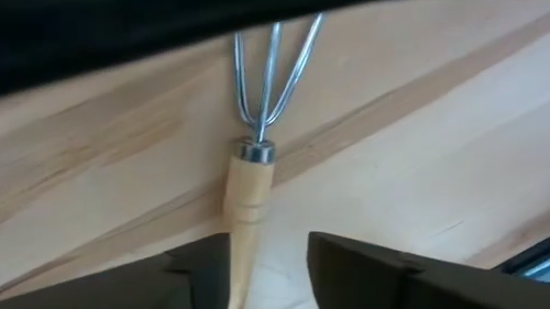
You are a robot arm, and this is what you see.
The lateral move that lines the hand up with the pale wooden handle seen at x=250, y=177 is 6 millimeters left.
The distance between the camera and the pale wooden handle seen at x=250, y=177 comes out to 143 millimeters.
